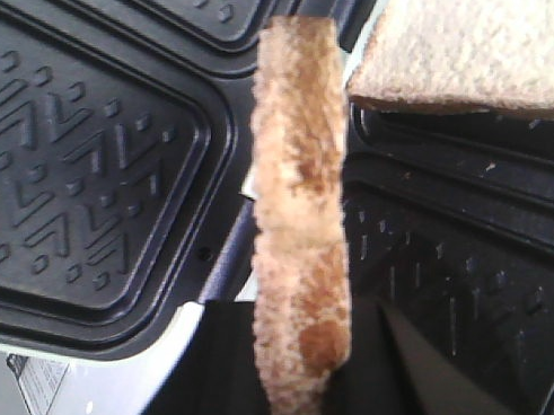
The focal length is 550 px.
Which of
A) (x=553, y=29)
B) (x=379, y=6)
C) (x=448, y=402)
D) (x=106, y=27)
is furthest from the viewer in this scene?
(x=379, y=6)

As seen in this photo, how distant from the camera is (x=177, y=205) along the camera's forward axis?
0.782 feet

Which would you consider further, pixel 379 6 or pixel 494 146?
pixel 379 6

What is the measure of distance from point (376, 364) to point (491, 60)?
0.121 metres

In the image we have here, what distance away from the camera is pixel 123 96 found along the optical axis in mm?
223

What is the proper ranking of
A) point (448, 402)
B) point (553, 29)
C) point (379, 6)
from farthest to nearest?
point (379, 6) > point (553, 29) > point (448, 402)

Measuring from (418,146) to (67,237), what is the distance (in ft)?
0.466

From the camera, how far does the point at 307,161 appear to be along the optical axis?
97 millimetres

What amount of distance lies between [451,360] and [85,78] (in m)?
0.167

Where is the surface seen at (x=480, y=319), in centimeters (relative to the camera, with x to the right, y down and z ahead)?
(6.4, 3.5, 17.5)

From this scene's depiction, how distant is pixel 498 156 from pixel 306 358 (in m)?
0.118

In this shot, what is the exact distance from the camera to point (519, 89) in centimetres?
17.0

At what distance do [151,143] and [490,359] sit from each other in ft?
0.493

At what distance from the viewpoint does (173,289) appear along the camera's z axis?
0.793 ft

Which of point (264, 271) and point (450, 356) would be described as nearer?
point (264, 271)

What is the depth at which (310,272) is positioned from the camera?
3.87 inches

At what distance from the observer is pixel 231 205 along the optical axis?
0.804 feet

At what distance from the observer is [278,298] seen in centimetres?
9.9

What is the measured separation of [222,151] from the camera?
24.0 cm

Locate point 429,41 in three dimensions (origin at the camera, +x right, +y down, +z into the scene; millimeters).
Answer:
(55, -60, 199)

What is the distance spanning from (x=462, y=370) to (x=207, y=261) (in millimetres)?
116

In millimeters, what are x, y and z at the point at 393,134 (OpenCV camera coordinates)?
(46, -29, 219)

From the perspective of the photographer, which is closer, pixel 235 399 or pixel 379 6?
pixel 235 399
